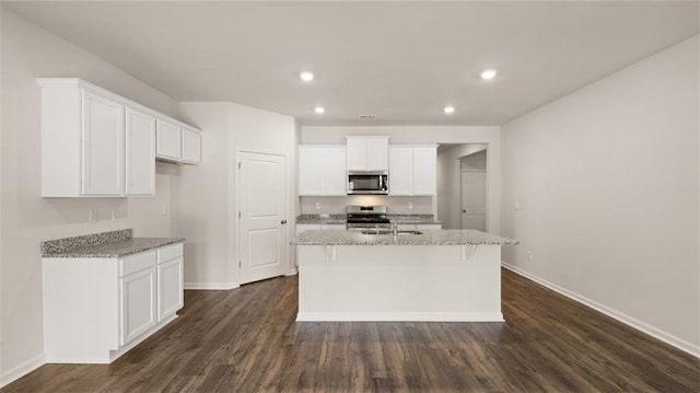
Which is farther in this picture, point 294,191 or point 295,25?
point 294,191

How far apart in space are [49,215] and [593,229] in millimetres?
5614

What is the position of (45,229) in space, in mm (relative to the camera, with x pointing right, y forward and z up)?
(-2528, 2637, -272)

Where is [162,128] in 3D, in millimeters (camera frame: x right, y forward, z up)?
(-2166, 3670, 783)

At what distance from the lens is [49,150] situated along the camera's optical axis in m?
2.60

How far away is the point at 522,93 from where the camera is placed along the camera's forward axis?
4238 mm

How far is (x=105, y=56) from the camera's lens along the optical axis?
10.4ft

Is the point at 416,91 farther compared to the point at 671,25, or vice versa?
the point at 416,91

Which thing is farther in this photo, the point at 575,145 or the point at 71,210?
the point at 575,145

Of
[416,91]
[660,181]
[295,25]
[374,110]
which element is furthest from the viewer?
[374,110]

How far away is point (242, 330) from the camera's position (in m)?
3.28

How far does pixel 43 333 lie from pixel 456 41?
4264 mm

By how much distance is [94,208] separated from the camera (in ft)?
10.2

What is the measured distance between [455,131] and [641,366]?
14.8 feet

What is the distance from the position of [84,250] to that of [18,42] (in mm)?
1720

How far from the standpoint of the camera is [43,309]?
2.61 metres

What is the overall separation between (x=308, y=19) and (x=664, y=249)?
151 inches

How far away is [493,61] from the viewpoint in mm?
3229

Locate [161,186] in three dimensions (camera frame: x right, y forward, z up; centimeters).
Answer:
(-258, 435, 13)

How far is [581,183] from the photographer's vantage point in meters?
4.05

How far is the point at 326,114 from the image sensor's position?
5293 mm

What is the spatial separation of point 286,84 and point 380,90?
118cm

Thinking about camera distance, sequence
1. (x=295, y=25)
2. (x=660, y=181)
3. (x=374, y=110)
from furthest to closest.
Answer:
(x=374, y=110) → (x=660, y=181) → (x=295, y=25)
